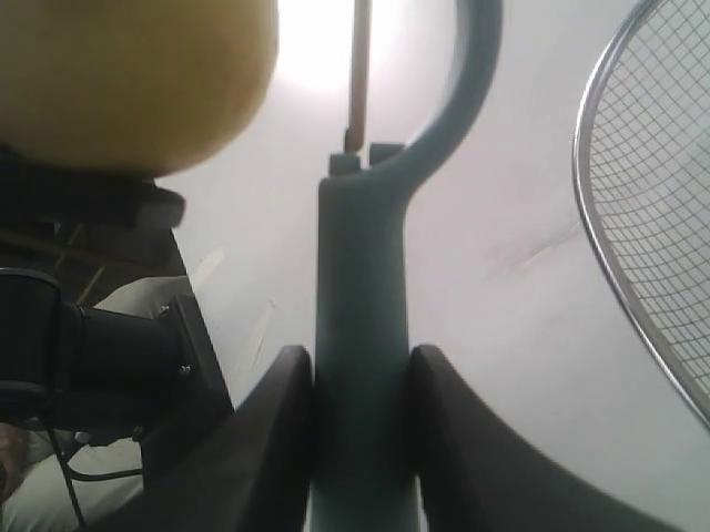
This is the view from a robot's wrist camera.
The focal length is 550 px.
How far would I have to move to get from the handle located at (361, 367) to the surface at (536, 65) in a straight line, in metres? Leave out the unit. 0.285
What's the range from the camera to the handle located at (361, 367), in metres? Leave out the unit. 0.102
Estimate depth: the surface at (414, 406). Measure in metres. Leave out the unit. 0.105
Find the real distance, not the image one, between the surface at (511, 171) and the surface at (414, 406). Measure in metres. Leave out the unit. 0.241
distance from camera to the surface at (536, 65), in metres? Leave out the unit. 0.332
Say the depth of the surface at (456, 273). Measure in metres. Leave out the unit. 0.323
